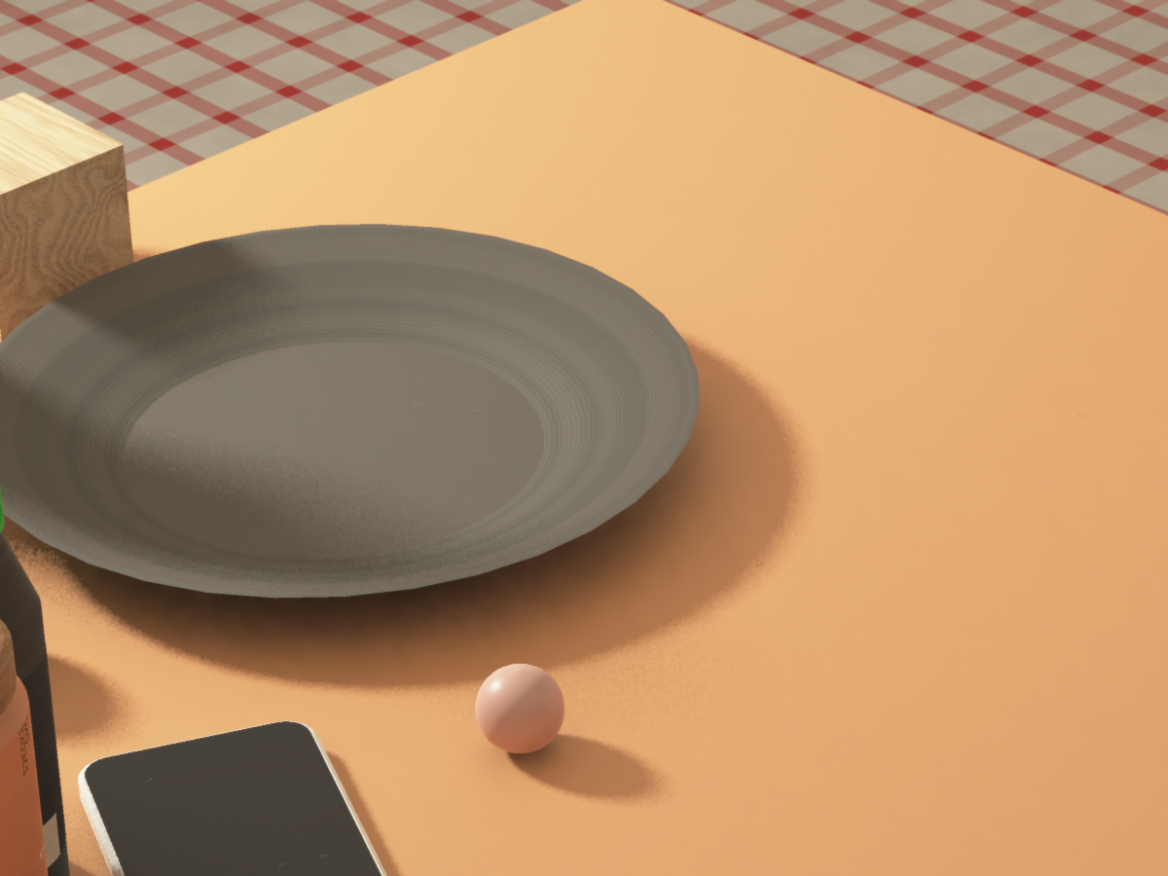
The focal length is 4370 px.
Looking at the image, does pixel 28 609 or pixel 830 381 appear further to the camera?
pixel 830 381

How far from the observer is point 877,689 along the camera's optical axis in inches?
51.10

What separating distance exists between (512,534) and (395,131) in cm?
30.7

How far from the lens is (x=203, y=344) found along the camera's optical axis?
1.472m

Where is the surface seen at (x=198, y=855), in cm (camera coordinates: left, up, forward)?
(10.8, -11.7, 122.1)

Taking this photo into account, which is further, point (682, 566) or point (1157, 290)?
point (1157, 290)

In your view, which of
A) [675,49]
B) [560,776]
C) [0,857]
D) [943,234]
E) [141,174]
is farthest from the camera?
[141,174]

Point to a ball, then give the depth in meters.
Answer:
[520,709], 1.258 meters

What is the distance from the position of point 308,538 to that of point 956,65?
182.4 cm

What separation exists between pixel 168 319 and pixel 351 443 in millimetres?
95

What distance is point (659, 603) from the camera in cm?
134.1

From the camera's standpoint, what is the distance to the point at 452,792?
1.258 m

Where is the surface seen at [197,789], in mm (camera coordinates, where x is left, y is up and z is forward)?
(111, -101, 1248)

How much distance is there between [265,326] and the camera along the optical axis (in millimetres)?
1481

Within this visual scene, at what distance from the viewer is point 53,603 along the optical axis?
135.0 centimetres

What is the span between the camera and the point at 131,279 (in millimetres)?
1485

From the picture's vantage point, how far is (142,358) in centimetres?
146.1

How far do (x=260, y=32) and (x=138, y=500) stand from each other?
1.849m
